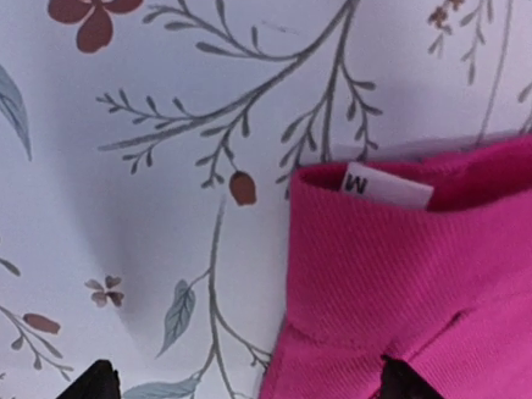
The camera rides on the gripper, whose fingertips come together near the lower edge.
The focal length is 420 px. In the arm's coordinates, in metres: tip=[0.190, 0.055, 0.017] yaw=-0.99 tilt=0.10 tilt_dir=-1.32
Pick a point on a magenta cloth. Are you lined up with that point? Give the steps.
Magenta cloth: at (502, 289)
Spot straight below the gripper: (243, 332)
Error right in the picture ≈ 0.073 m
Error up in the picture ≈ 0.013 m
Picture right, in the arm's axes = (cos(yaw), sin(yaw)) = (cos(-0.99), sin(-0.99)) = (0.549, -0.836)
Picture up, in the arm's axes = (-sin(yaw), cos(yaw)) = (0.836, 0.549)
Move = error right · picture right + error up · picture up = 0.073 · (0.549, -0.836) + 0.013 · (0.836, 0.549) = (0.051, -0.054) m
Target = tip + move = (0.190, 0.055) + (0.051, -0.054) = (0.241, 0.001) m
Distance to move = √(0.051² + (-0.054)²) = 0.074 m
Lined up (within 0.02 m)? 0.074 ≥ 0.02, so no
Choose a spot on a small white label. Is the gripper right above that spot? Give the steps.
Small white label: at (364, 182)
Spot straight below the gripper: (243, 332)
Error right in the picture ≈ 0.026 m
Error up in the picture ≈ 0.049 m
Picture right, in the arm's axes = (cos(yaw), sin(yaw)) = (cos(-0.99), sin(-0.99)) = (0.549, -0.836)
Picture up, in the arm's axes = (-sin(yaw), cos(yaw)) = (0.836, 0.549)
Move = error right · picture right + error up · picture up = 0.026 · (0.549, -0.836) + 0.049 · (0.836, 0.549) = (0.055, 0.005) m
Target = tip + move = (0.190, 0.055) + (0.055, 0.005) = (0.245, 0.060) m
Distance to move = √(0.055² + 0.005²) = 0.055 m
Lined up (within 0.02 m)? 0.055 ≥ 0.02, so no
